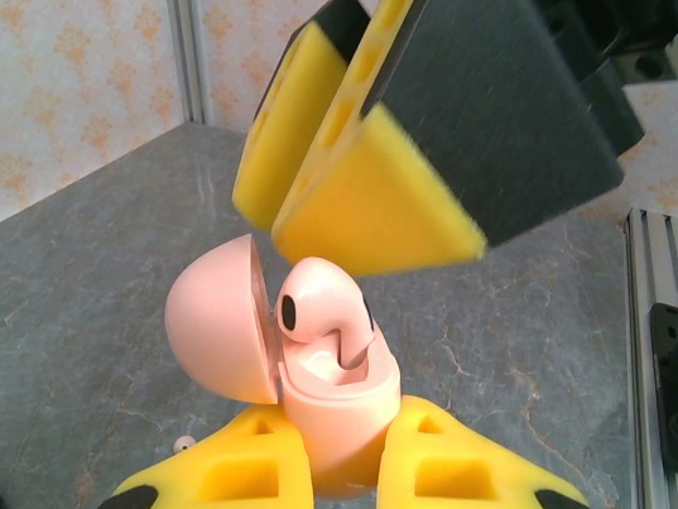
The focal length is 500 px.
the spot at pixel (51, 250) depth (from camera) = 556 millimeters
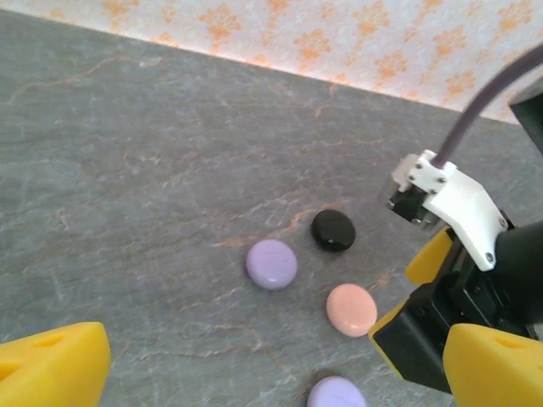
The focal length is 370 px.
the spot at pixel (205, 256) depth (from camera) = 352 millimeters
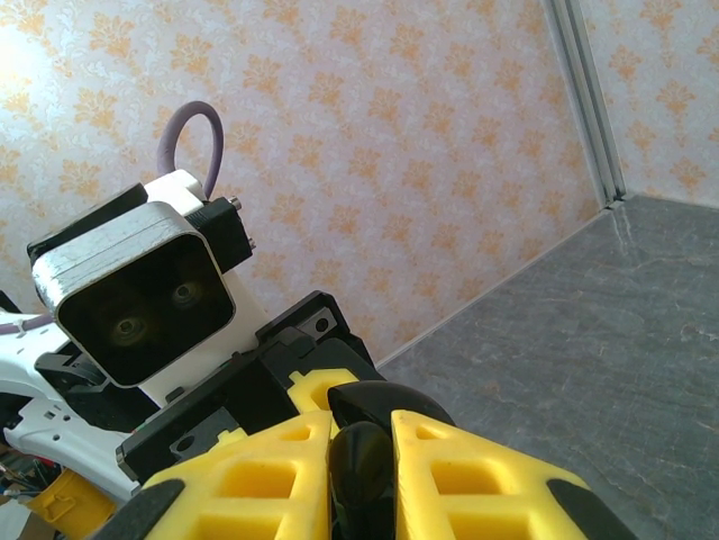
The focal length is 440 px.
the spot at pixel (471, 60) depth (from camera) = 702 millimeters
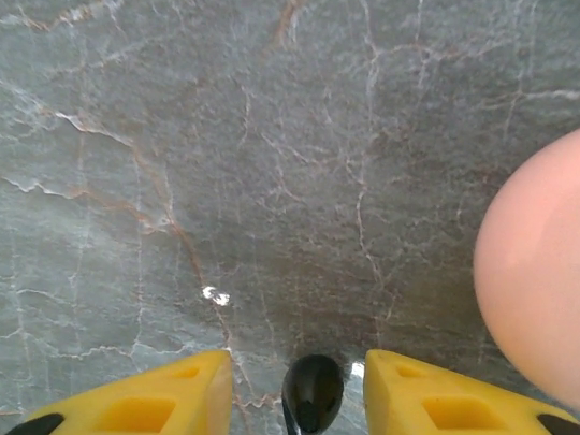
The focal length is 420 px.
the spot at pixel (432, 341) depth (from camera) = 89 millimeters
